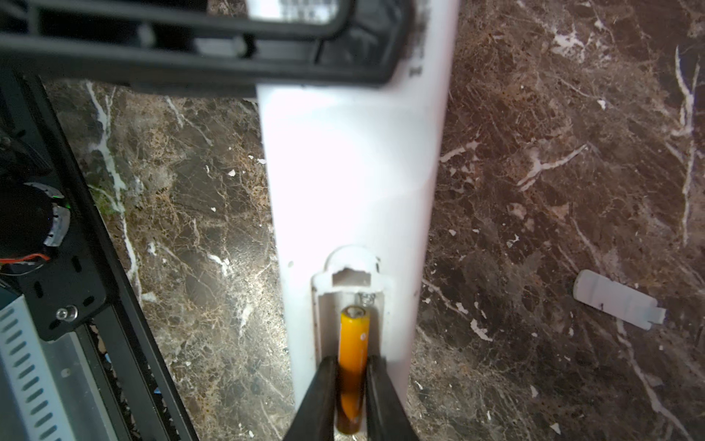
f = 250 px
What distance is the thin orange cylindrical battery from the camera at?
Around 0.079 m.

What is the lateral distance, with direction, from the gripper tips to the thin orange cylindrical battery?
Right 0.002 m.

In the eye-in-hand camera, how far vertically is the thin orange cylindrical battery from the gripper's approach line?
Up 0.029 m.

